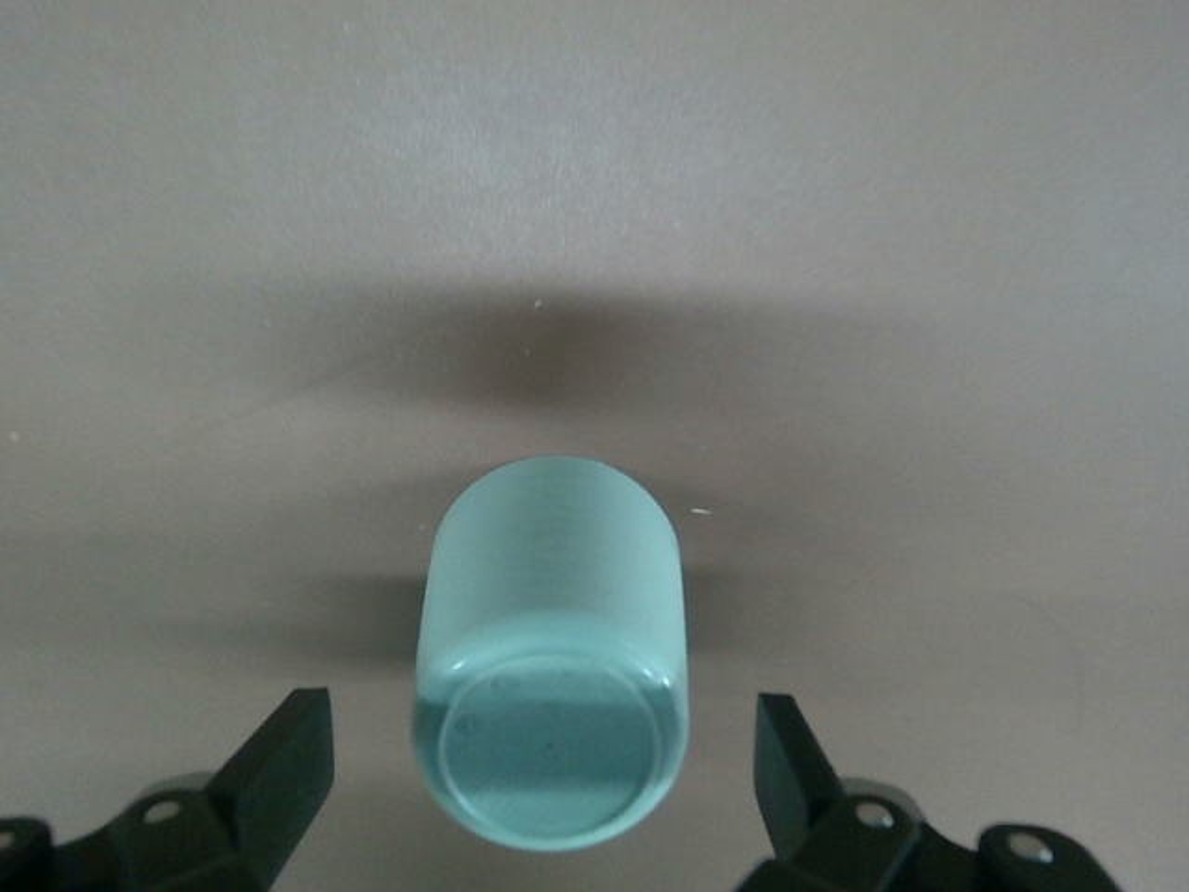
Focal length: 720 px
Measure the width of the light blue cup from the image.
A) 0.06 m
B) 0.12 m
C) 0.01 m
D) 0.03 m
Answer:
A
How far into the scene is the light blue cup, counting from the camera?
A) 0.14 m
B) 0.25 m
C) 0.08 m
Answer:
A
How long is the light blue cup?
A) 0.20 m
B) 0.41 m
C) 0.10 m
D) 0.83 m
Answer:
C
